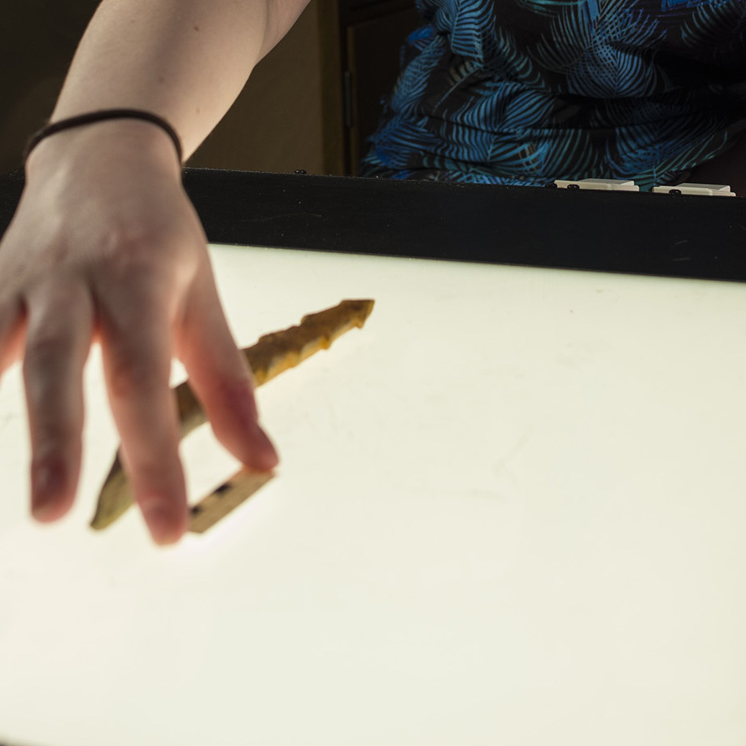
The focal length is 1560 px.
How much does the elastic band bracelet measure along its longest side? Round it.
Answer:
0.06 meters
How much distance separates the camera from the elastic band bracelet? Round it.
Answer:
0.65 meters
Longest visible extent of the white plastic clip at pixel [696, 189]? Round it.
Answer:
0.05 meters
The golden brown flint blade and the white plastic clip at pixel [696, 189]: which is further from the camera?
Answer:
the white plastic clip
